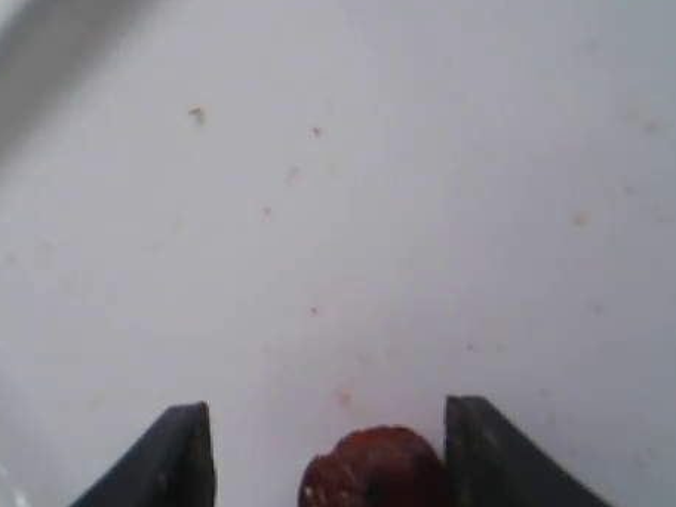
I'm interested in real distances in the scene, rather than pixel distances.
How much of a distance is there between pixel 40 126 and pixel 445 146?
3.23 inches

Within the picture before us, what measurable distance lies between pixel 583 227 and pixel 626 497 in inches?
1.74

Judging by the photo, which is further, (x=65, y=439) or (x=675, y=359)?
(x=65, y=439)

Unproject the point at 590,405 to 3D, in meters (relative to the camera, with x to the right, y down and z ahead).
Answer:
(0.041, 0.025, 0.120)

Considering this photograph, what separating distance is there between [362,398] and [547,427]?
3.2 cm

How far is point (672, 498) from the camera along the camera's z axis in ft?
0.387

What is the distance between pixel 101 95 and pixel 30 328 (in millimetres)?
51

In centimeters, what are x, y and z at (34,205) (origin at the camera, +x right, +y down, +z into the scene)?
(-6.3, -1.0, 14.9)

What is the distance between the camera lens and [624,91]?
0.377 feet

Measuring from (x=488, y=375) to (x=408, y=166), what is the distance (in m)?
0.038

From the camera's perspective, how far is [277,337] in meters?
0.136

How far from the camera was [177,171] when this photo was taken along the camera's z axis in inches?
5.47

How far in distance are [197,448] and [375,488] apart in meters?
0.027

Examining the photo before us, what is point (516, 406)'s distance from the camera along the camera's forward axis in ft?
0.406

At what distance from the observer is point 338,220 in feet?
0.427

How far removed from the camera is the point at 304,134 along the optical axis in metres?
0.131

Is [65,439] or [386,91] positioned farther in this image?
[65,439]

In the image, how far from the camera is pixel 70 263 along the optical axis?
0.148 m

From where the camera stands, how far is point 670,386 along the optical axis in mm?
117

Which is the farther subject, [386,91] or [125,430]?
[125,430]

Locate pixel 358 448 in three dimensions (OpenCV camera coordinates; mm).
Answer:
(3, 29, 109)
